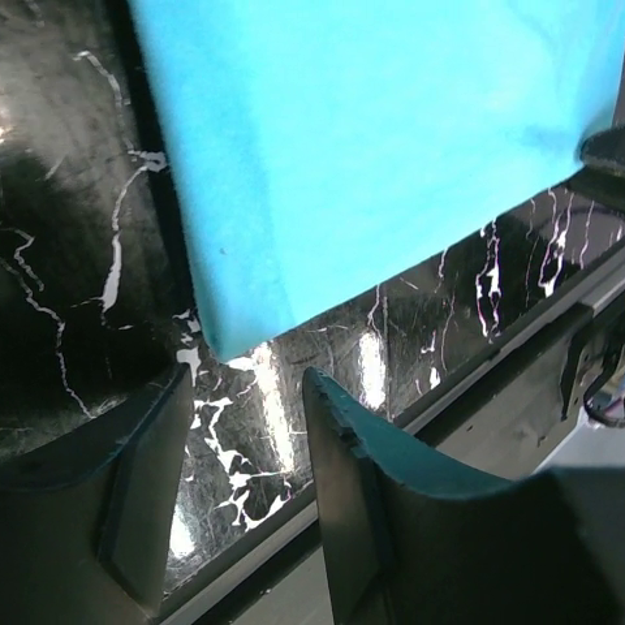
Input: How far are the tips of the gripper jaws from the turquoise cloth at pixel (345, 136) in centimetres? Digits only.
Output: 7.6
